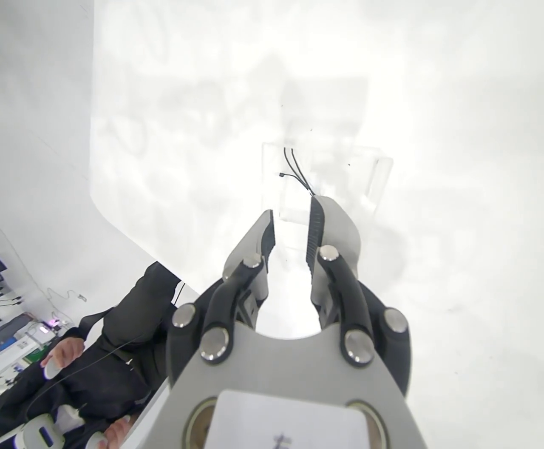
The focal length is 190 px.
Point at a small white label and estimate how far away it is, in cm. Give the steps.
Location: (246, 420)
Endpoints: (212, 419), (365, 419)
Size in the image = 365 - 212 = 153 px
Physical size ≈ 3.8 cm
Depth = focal length · physical size / size in the image = 190 · 3.8 / 153 = 4.7 cm
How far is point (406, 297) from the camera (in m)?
0.206
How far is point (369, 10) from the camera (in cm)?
12.7
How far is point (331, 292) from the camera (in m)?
0.077
